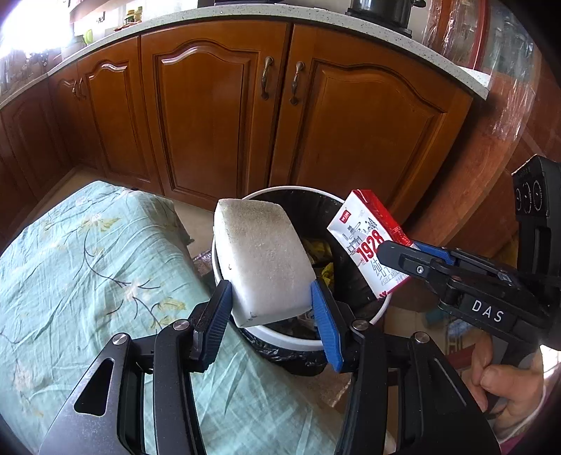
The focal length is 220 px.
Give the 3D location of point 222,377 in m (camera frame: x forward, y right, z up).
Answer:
(0.156, -0.042, -0.131)

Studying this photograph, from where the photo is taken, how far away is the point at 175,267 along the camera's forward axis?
0.715 ft

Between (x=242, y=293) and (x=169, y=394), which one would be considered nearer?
(x=169, y=394)

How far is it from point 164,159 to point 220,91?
1.218 ft

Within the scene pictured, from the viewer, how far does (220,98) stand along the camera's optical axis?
49.3 centimetres

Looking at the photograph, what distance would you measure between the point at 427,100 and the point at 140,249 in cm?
61.7

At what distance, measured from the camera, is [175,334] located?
2.76 inches

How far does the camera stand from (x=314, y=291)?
11.3 centimetres

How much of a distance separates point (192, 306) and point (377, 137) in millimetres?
528

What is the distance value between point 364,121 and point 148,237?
1.653 feet

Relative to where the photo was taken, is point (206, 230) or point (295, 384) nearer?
point (295, 384)

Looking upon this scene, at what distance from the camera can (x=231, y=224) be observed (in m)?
0.13

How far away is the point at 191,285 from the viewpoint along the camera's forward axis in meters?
0.21

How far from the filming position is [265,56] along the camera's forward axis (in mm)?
380

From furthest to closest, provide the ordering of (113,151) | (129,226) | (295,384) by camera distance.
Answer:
(113,151), (129,226), (295,384)

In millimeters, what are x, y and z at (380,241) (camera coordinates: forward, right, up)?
(157, 88, -9)

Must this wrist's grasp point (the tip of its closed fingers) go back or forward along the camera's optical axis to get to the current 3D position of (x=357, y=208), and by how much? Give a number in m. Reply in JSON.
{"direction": "forward", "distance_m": 0.039}

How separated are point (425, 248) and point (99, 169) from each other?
1371mm

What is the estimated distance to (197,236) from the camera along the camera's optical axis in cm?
81.6

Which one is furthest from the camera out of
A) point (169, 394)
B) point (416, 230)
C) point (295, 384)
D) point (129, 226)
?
point (416, 230)

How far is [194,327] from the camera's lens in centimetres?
7.7

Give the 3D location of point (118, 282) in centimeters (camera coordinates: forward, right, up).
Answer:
(19.5, -17.0, -5.9)

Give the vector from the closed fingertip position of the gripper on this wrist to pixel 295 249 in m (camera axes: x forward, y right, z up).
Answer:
(0.004, 0.016, 0.023)

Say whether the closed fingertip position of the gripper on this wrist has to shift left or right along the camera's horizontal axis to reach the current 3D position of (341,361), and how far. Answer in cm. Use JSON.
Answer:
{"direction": "right", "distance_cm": 2.5}

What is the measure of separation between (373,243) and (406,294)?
0.71 metres

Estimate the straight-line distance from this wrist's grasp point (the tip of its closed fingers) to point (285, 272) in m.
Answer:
0.02

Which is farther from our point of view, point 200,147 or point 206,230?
point 206,230
